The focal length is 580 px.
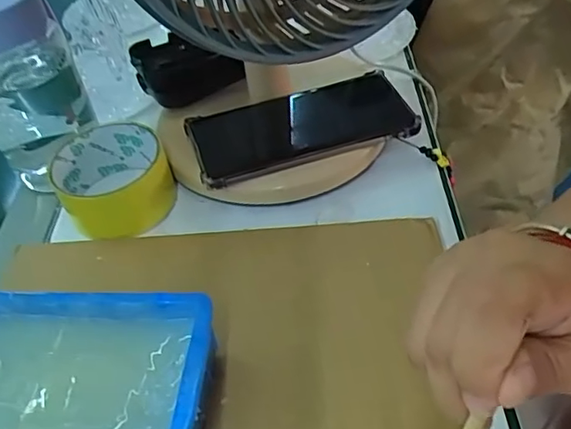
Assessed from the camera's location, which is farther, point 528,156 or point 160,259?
point 528,156

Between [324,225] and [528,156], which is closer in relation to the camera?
[324,225]

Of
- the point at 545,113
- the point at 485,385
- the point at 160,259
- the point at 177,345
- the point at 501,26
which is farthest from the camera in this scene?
the point at 545,113

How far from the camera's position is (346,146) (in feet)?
1.38

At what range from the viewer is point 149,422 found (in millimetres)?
283

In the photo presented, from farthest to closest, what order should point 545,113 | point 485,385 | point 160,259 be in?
point 545,113, point 160,259, point 485,385

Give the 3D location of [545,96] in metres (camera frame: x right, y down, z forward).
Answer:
(0.421, -0.190, 0.937)

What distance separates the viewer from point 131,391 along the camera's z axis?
0.29 m

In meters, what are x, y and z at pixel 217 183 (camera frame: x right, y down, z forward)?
(-0.048, -0.022, 0.407)

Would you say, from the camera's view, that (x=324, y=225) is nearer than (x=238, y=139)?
Yes

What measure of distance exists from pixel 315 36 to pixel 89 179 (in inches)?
9.17

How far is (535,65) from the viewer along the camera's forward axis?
88.5cm

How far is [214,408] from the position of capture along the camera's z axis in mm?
320

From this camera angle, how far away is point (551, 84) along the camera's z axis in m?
0.92

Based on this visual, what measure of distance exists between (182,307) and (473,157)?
759 mm

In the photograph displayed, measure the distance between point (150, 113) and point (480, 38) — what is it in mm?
551

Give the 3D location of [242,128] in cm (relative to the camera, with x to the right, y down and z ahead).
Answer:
(-3.5, -7.1, 47.7)

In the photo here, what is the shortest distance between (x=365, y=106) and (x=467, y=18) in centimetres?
42.5

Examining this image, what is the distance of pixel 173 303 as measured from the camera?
310 mm

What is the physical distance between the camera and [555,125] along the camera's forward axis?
0.95 meters

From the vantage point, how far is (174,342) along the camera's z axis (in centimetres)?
30.8

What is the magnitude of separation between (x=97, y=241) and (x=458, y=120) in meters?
0.69

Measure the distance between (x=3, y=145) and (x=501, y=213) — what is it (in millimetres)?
786
